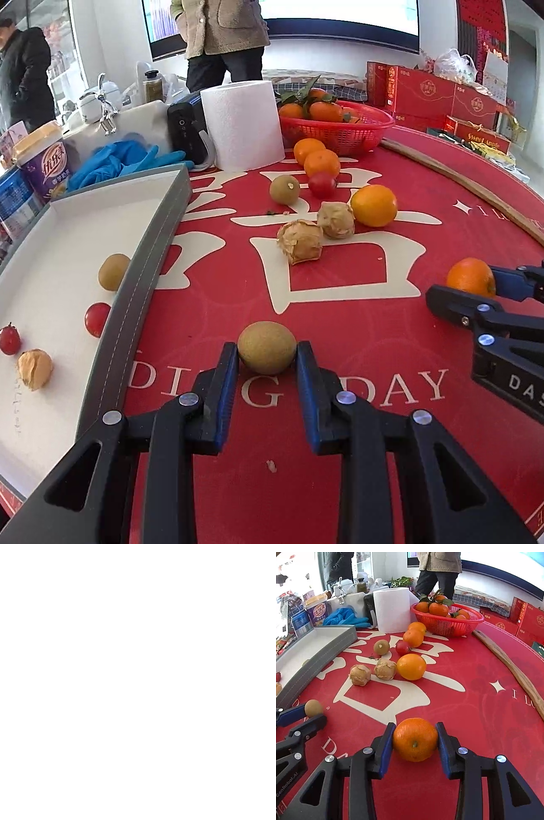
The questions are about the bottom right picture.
Q: Tell me if the mandarin at x=415, y=739 is farther away than the red worktop at x=488, y=716. Return a boolean.
A: False
Q: Do you think the surface at x=522, y=675 or the surface at x=324, y=749 is closer to the camera?
A: The surface at x=324, y=749.
Q: the surface at x=373, y=688 further from lens than the surface at x=379, y=729
Return a boolean.
A: True
Q: Kindly provide the distance between the mandarin at x=415, y=739 and the surface at x=500, y=707. (in centimeters)
A: 12.3 centimetres.
Q: How far away does the surface at x=309, y=688 sit from the point where this was shot in centimeters?
A: 17.5 centimetres.
Q: depth of the surface at x=357, y=667
(in centimeters)
A: 15.7 centimetres.
Q: Checking: how far is the surface at x=500, y=707 from my camera right now in centimeters?
A: 13.6 centimetres.
